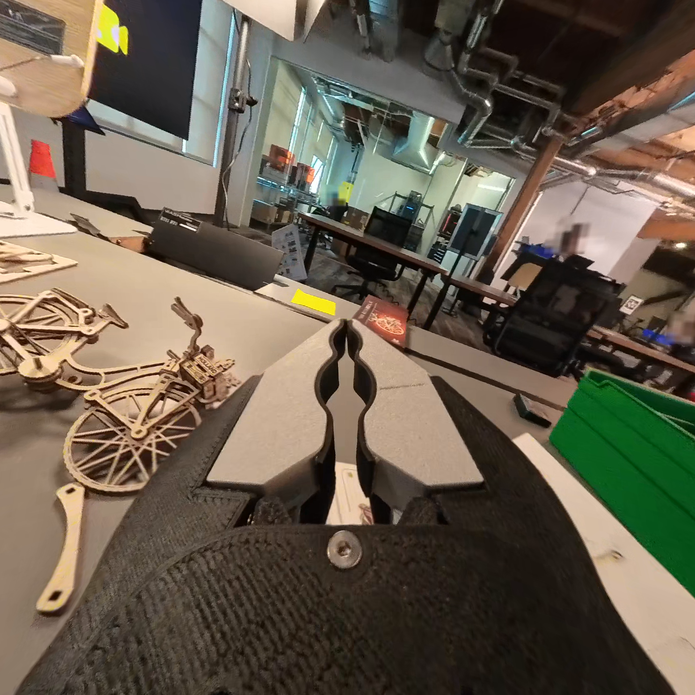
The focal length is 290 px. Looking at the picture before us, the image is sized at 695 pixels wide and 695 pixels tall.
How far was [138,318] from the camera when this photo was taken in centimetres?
30.3

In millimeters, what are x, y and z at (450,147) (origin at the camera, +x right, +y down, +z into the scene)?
(1762, -3409, 4970)

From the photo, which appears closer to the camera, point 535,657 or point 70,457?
point 535,657

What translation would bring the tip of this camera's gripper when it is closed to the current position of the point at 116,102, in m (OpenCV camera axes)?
(-1.085, -1.138, 1.218)

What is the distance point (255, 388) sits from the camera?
9.2 centimetres

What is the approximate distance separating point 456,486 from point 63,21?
0.577 metres

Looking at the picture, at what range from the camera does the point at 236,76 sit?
1.951ft

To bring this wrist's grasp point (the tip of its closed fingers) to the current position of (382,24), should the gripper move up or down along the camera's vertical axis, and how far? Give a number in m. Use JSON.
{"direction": "up", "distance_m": 3.656}

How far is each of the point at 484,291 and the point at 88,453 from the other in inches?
91.04

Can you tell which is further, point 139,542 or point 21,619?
point 21,619

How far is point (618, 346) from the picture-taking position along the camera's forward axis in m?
2.180

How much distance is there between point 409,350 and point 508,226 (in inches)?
196.27

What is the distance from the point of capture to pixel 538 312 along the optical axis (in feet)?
6.008

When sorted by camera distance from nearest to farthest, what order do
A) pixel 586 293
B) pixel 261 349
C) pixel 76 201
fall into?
pixel 261 349 → pixel 76 201 → pixel 586 293

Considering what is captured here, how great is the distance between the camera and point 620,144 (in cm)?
349.8

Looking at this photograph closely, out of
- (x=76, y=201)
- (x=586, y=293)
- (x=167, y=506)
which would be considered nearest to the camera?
(x=167, y=506)

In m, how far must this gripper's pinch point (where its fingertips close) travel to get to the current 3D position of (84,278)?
0.362

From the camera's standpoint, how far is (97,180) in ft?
9.286

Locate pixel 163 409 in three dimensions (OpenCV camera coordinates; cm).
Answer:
(-12.1, 4.1, 19.1)

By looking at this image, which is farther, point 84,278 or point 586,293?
point 586,293

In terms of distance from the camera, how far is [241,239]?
0.576 m

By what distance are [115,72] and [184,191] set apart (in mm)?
3090

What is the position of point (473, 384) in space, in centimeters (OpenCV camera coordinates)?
(19.4, 5.8, 44.9)

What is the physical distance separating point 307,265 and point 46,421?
8.532ft

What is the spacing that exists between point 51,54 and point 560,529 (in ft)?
1.912

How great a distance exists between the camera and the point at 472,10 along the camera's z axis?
9.579ft

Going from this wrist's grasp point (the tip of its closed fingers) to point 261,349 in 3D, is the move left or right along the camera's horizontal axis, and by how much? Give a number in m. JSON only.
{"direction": "left", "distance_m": 0.097}
